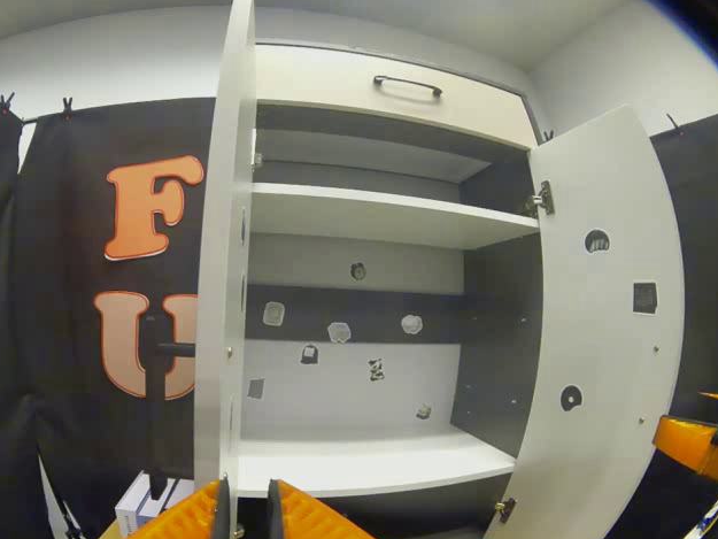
**Which has the larger depth value, point (527, 453) or point (499, 205)?**
point (499, 205)

**How far are point (25, 86) and point (499, 205) from each other? (in cm)**
143.1cm

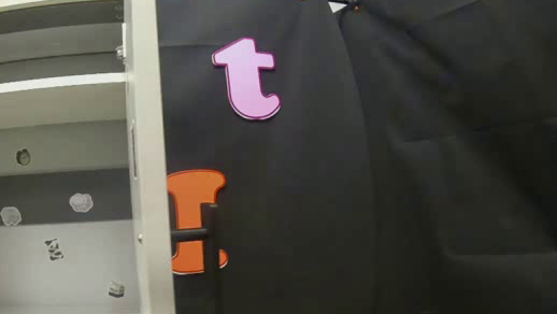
**Which has the larger depth value, point (211, 24) or the shoe cabinet at (13, 3)?**
point (211, 24)

**How far are the shoe cabinet at (13, 3) and point (31, 285) from each other? (in cm)**
72.0cm

